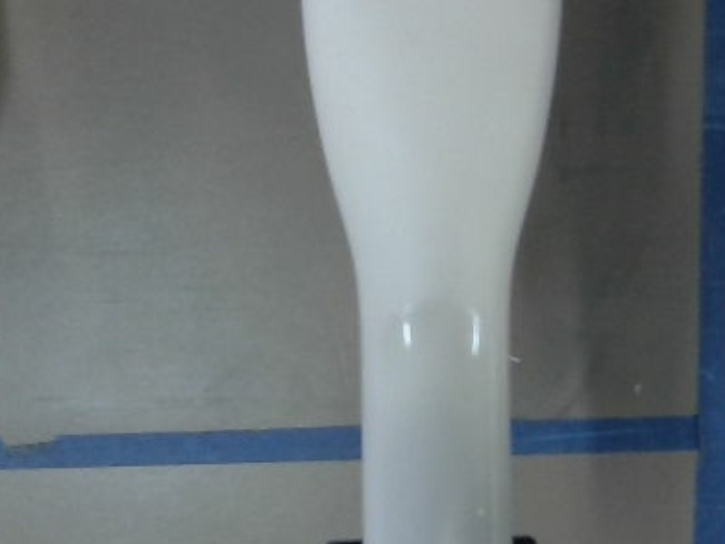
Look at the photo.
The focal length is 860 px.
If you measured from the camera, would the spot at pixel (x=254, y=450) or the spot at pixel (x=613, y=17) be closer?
the spot at pixel (x=613, y=17)
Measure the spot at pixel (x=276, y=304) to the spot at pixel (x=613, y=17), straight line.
10.6 cm
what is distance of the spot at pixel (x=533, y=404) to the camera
22.3 cm
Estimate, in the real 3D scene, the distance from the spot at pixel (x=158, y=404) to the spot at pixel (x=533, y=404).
10.0 cm
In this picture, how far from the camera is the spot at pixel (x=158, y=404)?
23.2 cm
